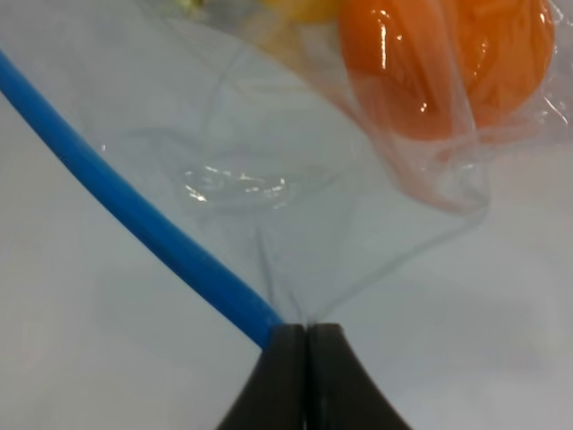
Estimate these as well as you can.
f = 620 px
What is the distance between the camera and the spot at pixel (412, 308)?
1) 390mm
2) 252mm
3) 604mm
2)

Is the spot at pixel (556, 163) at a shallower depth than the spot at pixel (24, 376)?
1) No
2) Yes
2)

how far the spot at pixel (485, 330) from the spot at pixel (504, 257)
30mm

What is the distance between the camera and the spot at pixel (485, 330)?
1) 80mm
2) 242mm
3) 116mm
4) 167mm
2)

